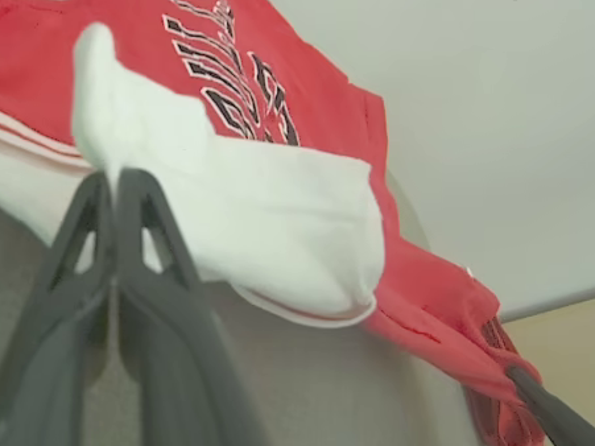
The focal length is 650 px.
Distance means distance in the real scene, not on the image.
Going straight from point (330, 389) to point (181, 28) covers 8.5 inches.
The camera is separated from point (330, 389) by 15.1 inches.
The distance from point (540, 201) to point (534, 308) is 13.5 inches.
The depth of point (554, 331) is 55.4 inches.
